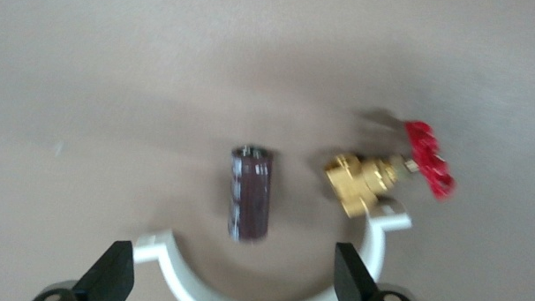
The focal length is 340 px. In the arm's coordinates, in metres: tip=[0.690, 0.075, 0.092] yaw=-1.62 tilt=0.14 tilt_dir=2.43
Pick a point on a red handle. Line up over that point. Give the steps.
Red handle: at (428, 158)
Where the gripper would land: (248, 203)
Gap right in the image ≈ 0.108 m
Gap up in the image ≈ 0.037 m
Image right, in the arm's axes = (cos(yaw), sin(yaw)) = (cos(-1.62), sin(-1.62)) = (-0.049, -0.999)
Image up, in the arm's axes = (-sin(yaw), cos(yaw)) = (0.999, -0.049)
Move = gap right × image right + gap up × image up = 0.108 × (-0.049, -0.999) + 0.037 × (0.999, -0.049) = (0.032, -0.110) m
New position = tip + move = (0.690, 0.075) + (0.032, -0.110) = (0.722, -0.035) m
Length of the move = √(0.032² + (-0.110)²) = 0.115 m
Already lined up (within 0.02 m)? 0.115 ≥ 0.02, so no
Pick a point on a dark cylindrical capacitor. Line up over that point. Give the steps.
Dark cylindrical capacitor: at (250, 192)
Where the gripper would land: (248, 203)
Gap right in the image ≈ 0.002 m
Gap up in the image ≈ 0.008 m
Image right, in the arm's axes = (cos(yaw), sin(yaw)) = (cos(-1.62), sin(-1.62)) = (-0.049, -0.999)
Image up, in the arm's axes = (-sin(yaw), cos(yaw)) = (0.999, -0.049)
Move = gap right × image right + gap up × image up = 0.002 × (-0.049, -0.999) + 0.008 × (0.999, -0.049) = (0.008, -0.002) m
New position = tip + move = (0.690, 0.075) + (0.008, -0.002) = (0.698, 0.073) m
Length of the move = √(0.008² + (-0.002)²) = 0.008 m
Already lined up (within 0.02 m)? 0.008 < 0.02, so yes
